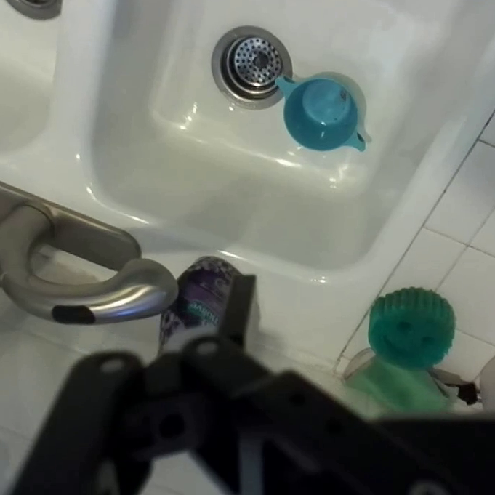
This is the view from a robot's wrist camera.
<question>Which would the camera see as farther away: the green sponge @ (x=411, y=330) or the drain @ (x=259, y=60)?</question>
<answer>the drain</answer>
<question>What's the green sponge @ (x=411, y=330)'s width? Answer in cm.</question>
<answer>9.7 centimeters</answer>
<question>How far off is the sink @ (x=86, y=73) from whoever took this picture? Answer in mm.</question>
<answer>595 millimeters</answer>
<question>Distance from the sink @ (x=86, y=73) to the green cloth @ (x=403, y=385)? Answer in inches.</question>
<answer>20.7 inches</answer>
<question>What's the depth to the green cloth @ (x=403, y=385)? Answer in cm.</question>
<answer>66.8 centimeters</answer>
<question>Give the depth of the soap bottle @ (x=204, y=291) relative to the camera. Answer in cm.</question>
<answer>59.7 centimeters</answer>
